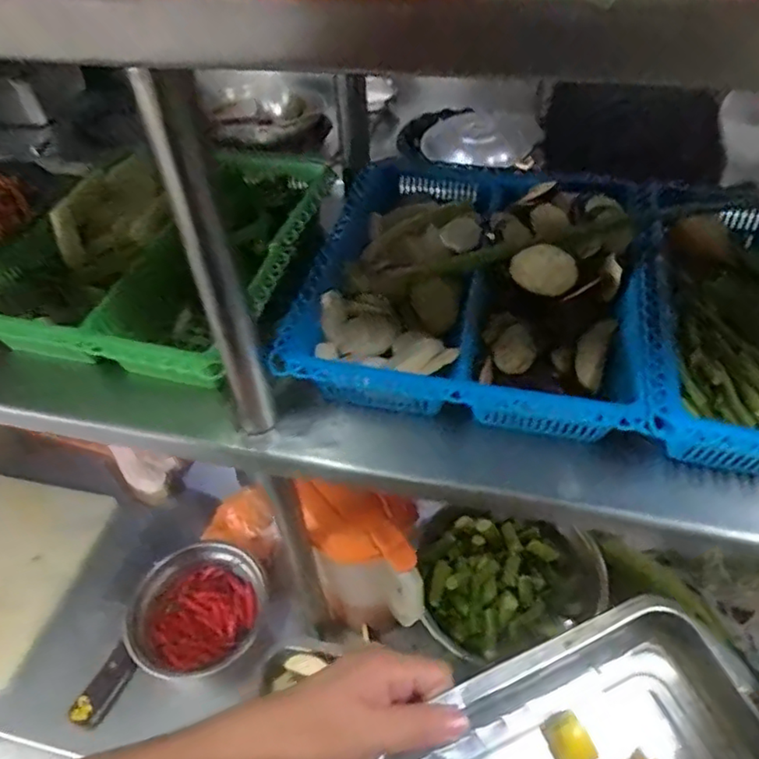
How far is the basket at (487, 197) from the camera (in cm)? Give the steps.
Endpoints: (273, 340), (645, 397)
Actual size ~ 26.5 cm
Size in the image = sqrt((645 - 273)**2 + (397 - 340)**2) = 376 px
Focal length ~ 600 px
Depth = focal length * actual size / size in the image = 600 * 26.5 / 376 = 42.3 cm
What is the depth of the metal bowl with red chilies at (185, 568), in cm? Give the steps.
Endpoints: (127, 611), (262, 611)
Actual size ~ 15.3 cm
Size in the image = 262 - 127 = 135 px
Depth = focal length * actual size / size in the image = 600 * 15.3 / 135 = 68.0 cm
